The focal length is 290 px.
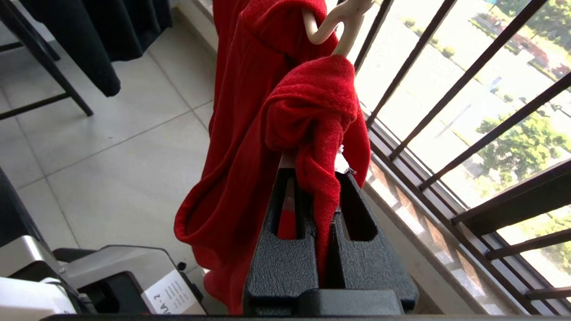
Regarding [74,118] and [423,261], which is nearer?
[423,261]

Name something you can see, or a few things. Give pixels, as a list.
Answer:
- garment [307, 111]
- hanger [352, 31]

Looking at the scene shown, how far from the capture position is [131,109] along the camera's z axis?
4.142 feet

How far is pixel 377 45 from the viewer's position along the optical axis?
80.8 centimetres

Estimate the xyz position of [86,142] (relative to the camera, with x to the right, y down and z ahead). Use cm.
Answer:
(-81.3, -7.3, 115.8)

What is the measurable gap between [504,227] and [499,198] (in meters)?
0.126

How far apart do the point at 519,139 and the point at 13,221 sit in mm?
1044

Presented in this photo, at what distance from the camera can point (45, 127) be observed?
116.4 centimetres

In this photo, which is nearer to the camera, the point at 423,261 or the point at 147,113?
the point at 423,261

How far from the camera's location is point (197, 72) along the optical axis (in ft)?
4.609

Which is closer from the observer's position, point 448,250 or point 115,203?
point 448,250

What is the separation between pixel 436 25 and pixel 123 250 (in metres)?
0.958

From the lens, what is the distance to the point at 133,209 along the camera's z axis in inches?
41.36

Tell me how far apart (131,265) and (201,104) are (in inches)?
30.78

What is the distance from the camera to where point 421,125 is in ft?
2.556

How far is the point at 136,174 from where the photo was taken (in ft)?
3.670

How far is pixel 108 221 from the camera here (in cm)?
101.9

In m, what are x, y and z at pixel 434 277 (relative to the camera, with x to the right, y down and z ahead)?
(0.452, 0.360, 0.875)
